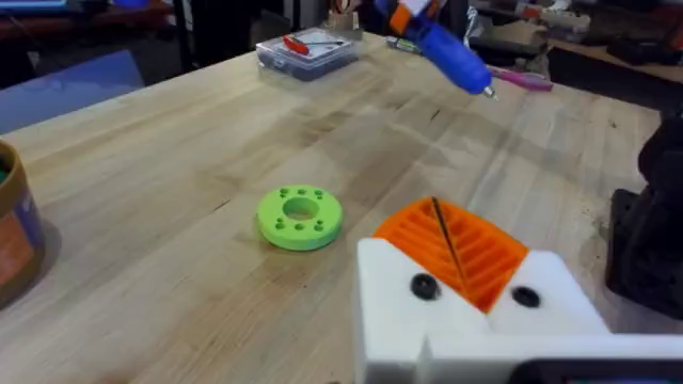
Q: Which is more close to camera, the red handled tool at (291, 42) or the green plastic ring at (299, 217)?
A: The green plastic ring
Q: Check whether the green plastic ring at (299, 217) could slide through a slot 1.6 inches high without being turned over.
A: Yep
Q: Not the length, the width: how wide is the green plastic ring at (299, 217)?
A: Approximately 3.3 inches
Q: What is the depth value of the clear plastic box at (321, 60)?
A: Approximately 28.7 inches
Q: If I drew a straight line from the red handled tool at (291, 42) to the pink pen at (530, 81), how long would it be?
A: Approximately 19.5 inches
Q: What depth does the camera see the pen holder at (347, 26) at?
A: Approximately 36.4 inches
